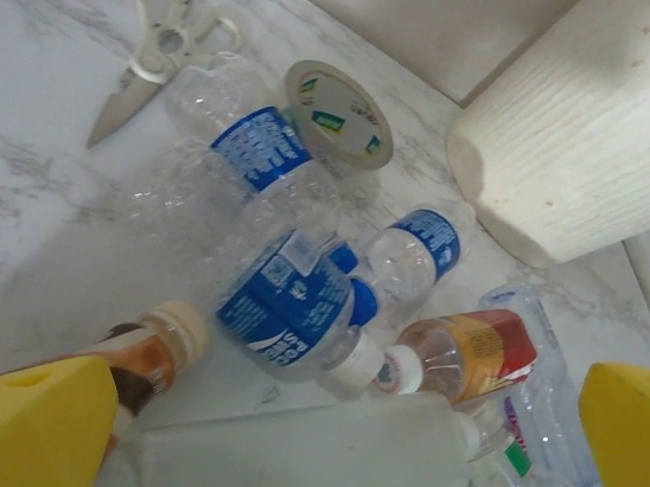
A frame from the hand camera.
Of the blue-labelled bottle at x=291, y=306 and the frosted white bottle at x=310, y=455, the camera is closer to the frosted white bottle.
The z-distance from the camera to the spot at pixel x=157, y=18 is 0.341 m.
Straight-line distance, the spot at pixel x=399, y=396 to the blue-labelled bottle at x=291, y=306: 0.078 m.
